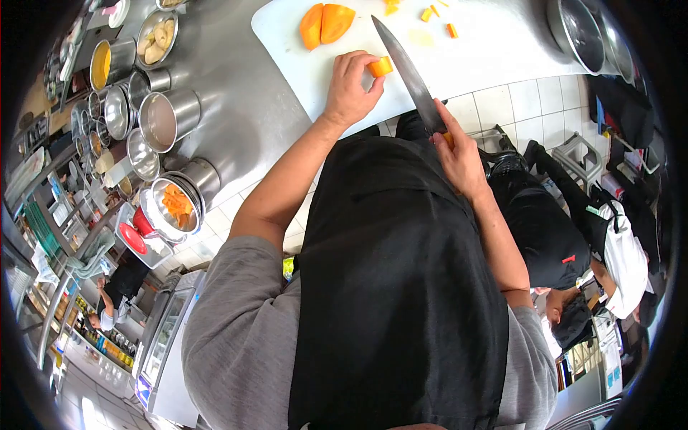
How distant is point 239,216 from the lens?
337mm

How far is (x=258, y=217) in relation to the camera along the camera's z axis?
0.333 metres

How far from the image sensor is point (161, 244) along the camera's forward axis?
1.013 meters

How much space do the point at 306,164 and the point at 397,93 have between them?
8.97 inches

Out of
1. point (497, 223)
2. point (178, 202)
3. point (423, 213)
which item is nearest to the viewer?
point (423, 213)

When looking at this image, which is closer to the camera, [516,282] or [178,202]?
[516,282]

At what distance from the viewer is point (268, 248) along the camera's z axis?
28.7 cm

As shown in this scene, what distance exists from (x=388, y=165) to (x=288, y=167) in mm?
210

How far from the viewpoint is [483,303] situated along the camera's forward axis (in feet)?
0.627

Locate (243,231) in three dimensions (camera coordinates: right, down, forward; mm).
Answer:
(-150, 18, 323)

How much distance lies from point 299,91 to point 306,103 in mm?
31

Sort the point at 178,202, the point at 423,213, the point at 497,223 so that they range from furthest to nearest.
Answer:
1. the point at 178,202
2. the point at 497,223
3. the point at 423,213

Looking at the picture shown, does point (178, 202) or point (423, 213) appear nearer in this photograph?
point (423, 213)

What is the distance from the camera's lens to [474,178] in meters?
0.308

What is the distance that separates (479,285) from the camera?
0.212 m

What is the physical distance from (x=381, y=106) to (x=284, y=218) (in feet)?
0.930

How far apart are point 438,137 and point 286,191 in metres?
0.278

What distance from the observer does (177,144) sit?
0.468 metres

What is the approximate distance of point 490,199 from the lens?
314mm

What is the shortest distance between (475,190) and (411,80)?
213 mm

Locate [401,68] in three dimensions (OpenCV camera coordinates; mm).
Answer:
(106, -255, 296)

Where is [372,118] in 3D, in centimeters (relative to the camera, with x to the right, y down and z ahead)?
(6.8, -20.3, 40.6)
